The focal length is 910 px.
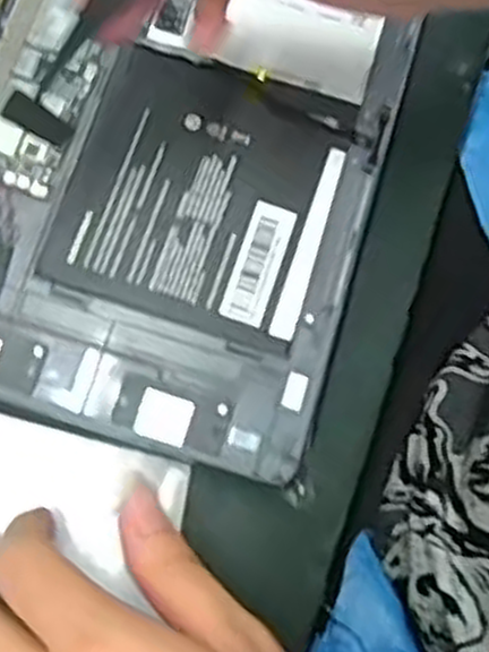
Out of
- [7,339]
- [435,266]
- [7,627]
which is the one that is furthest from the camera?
[435,266]

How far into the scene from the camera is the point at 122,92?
1.063 feet

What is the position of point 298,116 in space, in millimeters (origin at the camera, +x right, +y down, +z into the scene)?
(19, -76, 326)

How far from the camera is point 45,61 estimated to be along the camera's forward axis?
32.3 cm

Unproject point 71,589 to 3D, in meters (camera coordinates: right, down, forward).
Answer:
(-0.047, 0.072, 0.248)

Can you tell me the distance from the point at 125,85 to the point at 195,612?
0.603 ft

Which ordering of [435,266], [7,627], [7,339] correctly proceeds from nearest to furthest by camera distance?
[7,627]
[7,339]
[435,266]

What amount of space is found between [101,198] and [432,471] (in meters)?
0.181

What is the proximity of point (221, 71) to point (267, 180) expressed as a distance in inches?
1.77

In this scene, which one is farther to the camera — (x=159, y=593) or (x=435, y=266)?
(x=435, y=266)

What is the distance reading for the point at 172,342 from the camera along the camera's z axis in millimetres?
307

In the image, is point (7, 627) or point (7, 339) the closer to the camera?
point (7, 627)

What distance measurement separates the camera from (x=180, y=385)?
0.994 ft

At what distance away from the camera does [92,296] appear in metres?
0.306

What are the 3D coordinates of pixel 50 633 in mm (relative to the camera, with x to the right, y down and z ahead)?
(-52, 82, 244)

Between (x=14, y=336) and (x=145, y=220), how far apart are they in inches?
2.38

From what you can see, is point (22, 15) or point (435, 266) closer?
point (22, 15)

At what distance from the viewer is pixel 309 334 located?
311 millimetres

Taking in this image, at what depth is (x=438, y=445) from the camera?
1.295 feet

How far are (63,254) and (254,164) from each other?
0.244 feet

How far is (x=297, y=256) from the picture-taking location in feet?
1.037

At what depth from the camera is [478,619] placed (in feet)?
1.131

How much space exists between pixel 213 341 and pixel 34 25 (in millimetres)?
136
